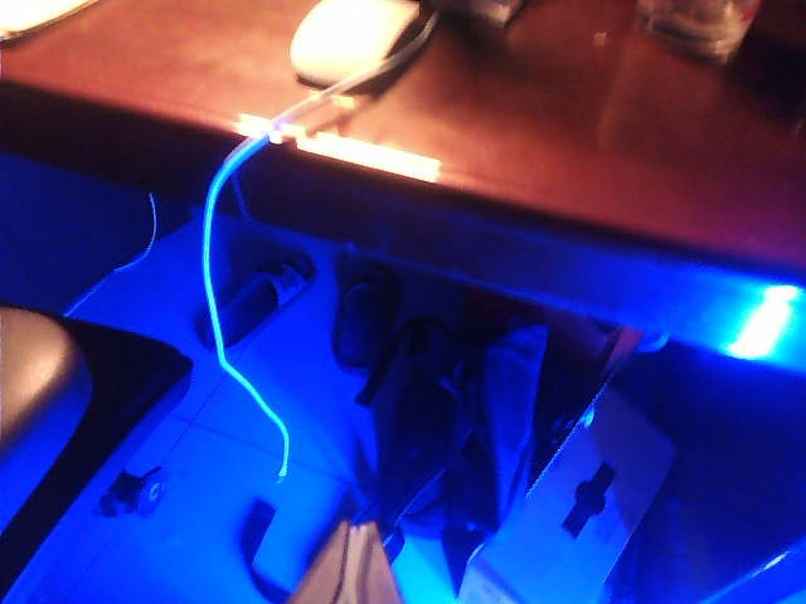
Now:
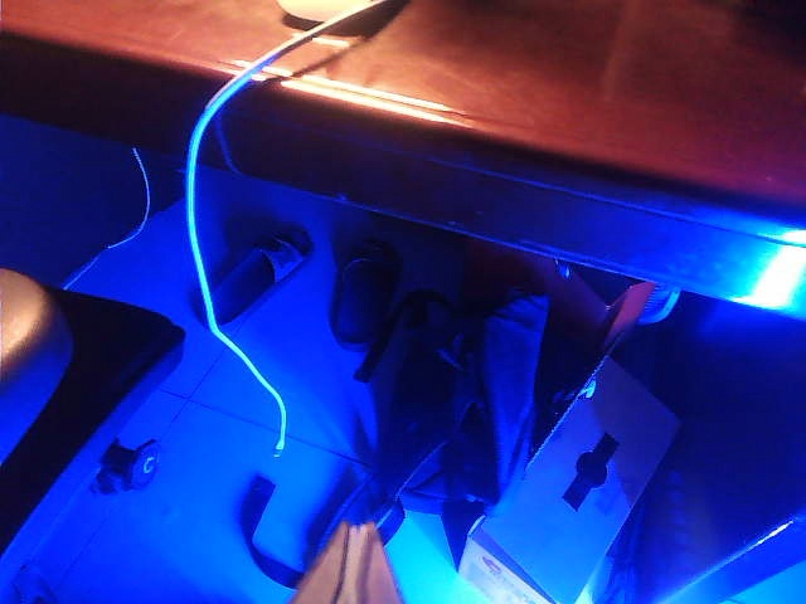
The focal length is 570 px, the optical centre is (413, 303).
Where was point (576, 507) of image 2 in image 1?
[574, 536]
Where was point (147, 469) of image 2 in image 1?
[153, 497]
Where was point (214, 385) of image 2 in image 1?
[217, 409]
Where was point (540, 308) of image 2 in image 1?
[540, 338]
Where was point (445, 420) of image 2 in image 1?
[445, 448]
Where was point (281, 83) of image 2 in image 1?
[296, 145]
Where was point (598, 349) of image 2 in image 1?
[597, 378]
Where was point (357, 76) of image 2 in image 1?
[366, 135]
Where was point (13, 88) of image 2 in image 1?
[39, 138]
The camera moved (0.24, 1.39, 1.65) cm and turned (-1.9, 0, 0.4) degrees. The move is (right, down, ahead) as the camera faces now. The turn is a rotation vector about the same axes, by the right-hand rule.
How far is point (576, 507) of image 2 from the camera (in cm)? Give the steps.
Same point in image 1: (574, 536)
Lens distortion: small
Corrected for the turn = (574, 536) rotated by (1.9, 0, -0.4) degrees = (573, 513)
Shift in y = 513 − 507 = 6 px, too small to triangulate
Depth ≈ 73.1 cm
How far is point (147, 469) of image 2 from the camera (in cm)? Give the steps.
Same point in image 1: (153, 497)
Lens distortion: small
Corrected for the turn = (153, 497) rotated by (1.9, 0, -0.4) degrees = (157, 478)
Shift in x = 157 − 147 = 10 px
Pixels from centre = 157 − 413 = -256 px
Depth = (focal length × move right − pixels from centre × move ahead) ÷ shift = (570 × 0.24 − (-256) × 1.65) ÷ 10 = (136.8 − (-422.4)) ÷ 10 = 559.2 ÷ 10 = 55.9 cm
